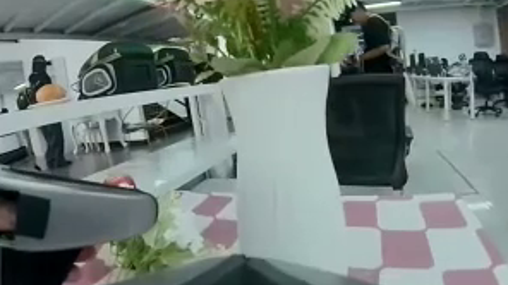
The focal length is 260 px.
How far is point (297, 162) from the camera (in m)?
0.163
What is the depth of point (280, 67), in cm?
15.4
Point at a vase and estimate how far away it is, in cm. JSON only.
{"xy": [287, 160], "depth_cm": 16.2}
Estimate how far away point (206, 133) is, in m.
2.301
